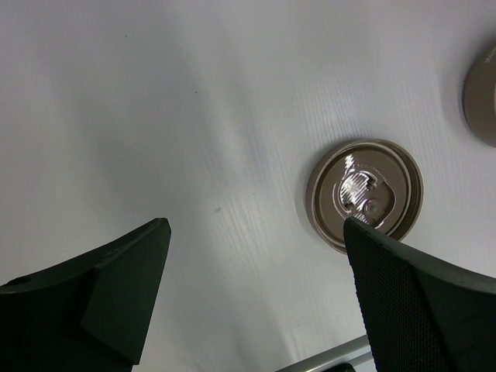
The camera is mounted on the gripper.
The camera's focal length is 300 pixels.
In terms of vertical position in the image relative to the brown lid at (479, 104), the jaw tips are further down.
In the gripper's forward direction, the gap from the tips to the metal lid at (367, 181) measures 11.4 cm.
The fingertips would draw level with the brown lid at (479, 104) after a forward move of 16.3 cm.
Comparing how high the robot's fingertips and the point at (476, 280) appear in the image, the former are higher.
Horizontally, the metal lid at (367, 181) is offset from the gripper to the right.
